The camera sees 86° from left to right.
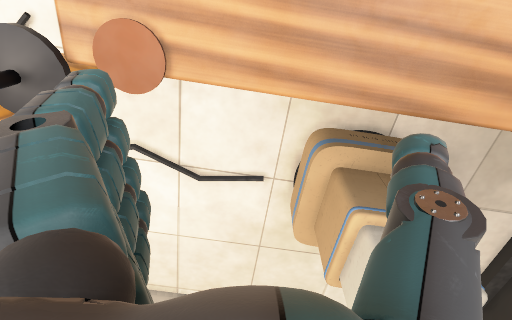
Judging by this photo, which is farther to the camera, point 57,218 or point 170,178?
point 170,178

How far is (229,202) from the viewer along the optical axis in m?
1.377

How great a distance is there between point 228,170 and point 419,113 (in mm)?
989

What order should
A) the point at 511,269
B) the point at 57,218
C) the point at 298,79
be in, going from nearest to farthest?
the point at 57,218, the point at 298,79, the point at 511,269

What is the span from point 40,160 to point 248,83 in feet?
1.015

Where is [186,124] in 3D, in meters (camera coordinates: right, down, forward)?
(-0.301, -0.154, 1.182)

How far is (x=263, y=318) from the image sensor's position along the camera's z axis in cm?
3.0

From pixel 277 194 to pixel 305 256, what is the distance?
459 mm

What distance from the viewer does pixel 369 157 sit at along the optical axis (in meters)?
1.008

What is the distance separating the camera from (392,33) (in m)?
0.322

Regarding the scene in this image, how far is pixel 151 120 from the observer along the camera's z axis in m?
1.178

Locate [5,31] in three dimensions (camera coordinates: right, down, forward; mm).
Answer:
(-296, -152, 322)

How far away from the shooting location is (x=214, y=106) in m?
1.139

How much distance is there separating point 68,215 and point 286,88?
33.1 cm

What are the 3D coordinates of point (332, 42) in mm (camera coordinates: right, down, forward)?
(92, -142, 329)

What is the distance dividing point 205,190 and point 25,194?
131.4 centimetres

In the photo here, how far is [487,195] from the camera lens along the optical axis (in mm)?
1304

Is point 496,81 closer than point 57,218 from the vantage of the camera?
No

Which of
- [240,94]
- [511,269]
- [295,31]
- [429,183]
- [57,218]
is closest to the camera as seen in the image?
[57,218]

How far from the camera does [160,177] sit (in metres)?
1.318

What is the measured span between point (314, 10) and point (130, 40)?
0.222 metres

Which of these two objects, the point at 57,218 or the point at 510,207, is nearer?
the point at 57,218

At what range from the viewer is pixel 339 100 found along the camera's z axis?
1.190 feet
